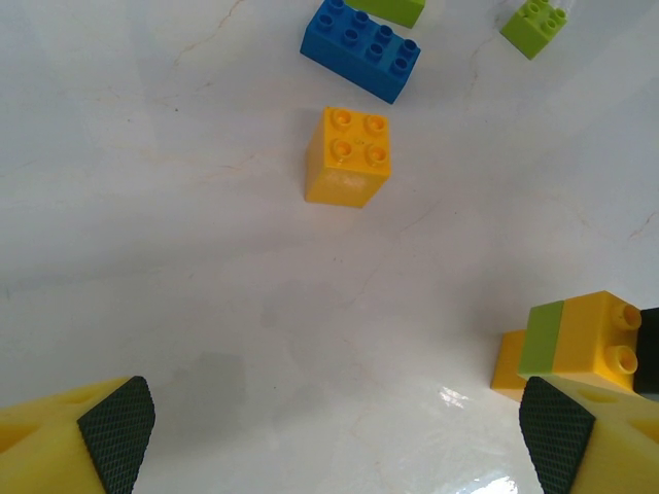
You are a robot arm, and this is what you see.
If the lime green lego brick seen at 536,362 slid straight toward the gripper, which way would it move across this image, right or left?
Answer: Left
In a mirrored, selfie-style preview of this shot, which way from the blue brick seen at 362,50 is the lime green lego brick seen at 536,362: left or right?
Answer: Left
